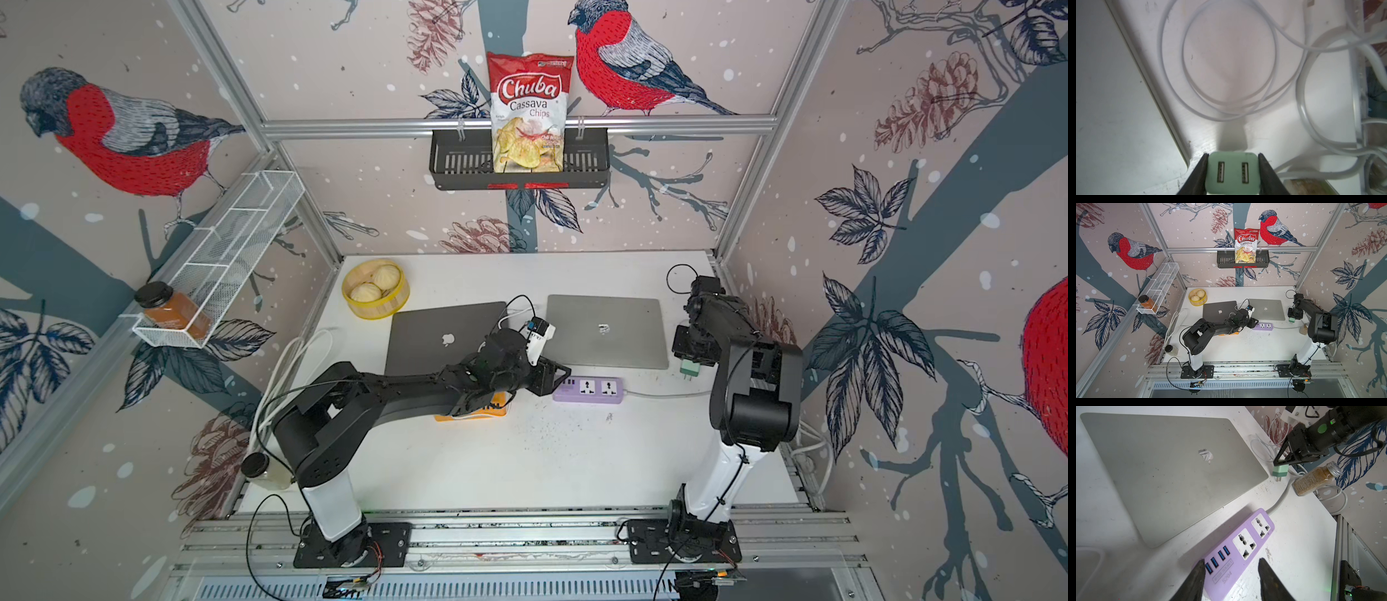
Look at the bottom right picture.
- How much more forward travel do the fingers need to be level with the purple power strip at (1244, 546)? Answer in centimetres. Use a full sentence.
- The purple power strip at (1244, 546) lies ahead of the gripper tips, along the gripper axis, by 5.9 centimetres.
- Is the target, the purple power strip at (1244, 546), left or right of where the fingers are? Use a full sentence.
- In this image, the purple power strip at (1244, 546) sits on the gripper's right.
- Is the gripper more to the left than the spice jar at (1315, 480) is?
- Yes
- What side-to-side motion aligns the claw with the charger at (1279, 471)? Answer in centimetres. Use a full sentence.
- The left-right offset of the charger at (1279, 471) with respect to the end effector is 13.2 centimetres right.
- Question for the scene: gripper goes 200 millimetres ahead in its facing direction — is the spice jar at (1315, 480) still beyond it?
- Yes
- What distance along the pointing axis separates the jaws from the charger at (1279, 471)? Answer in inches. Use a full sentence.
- Projected onto the approach axis, the distance from the fingertips to the charger at (1279, 471) comes to 9.2 inches.
